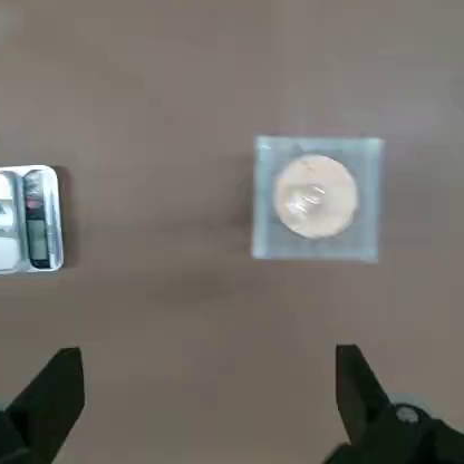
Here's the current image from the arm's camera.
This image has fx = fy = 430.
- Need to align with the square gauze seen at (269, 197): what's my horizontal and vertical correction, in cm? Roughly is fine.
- 4 cm right; 2 cm up.
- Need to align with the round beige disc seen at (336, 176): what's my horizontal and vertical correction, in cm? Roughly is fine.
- 11 cm right; 4 cm up.
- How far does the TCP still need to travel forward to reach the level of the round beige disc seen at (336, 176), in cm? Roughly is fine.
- 28 cm.
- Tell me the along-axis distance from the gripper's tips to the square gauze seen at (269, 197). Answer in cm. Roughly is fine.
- 30 cm.
